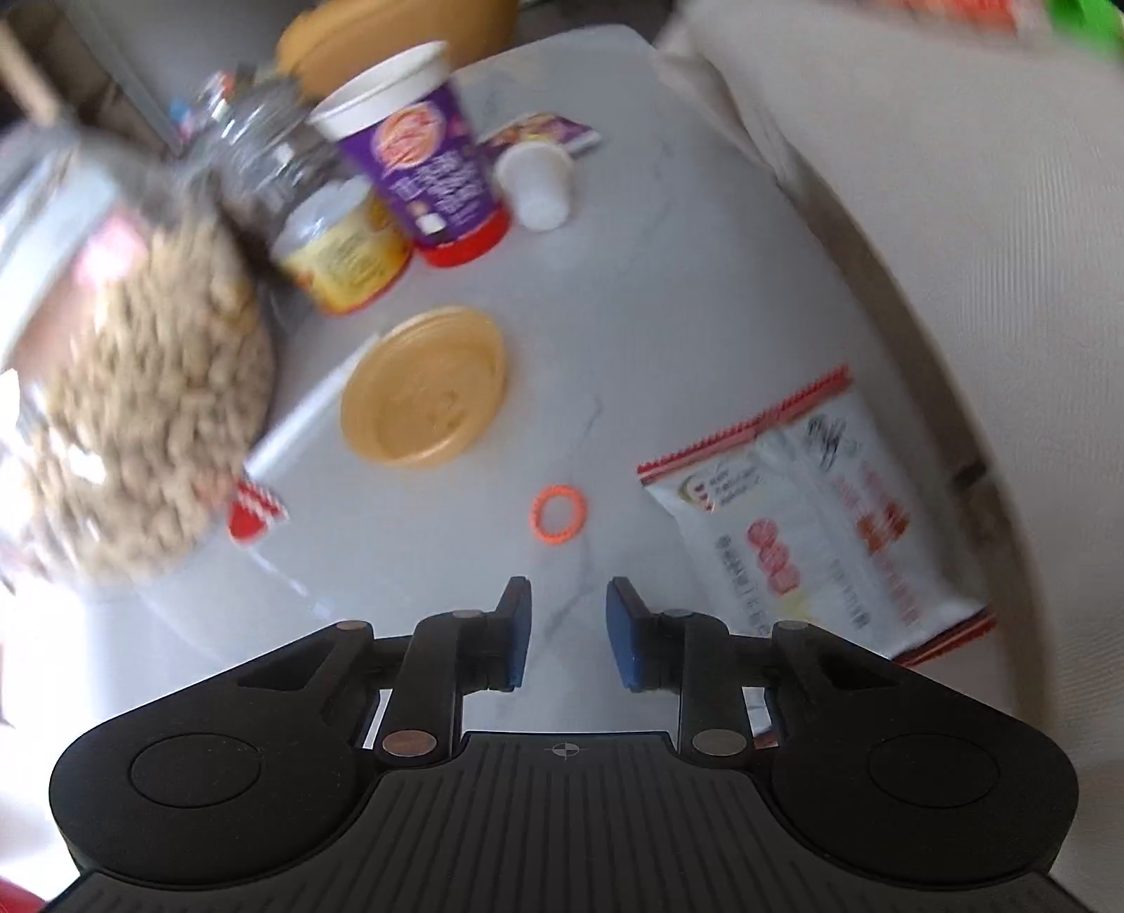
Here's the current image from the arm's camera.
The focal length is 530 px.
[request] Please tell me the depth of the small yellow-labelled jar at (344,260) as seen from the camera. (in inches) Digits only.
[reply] 10.9
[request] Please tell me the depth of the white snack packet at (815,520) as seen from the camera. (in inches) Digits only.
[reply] 6.2
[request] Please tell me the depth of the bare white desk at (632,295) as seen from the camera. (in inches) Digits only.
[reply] 9.4
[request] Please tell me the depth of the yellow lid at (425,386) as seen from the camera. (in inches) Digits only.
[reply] 9.5
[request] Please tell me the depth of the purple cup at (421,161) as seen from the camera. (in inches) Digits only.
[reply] 9.2
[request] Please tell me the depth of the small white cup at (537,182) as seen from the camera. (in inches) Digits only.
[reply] 10.5
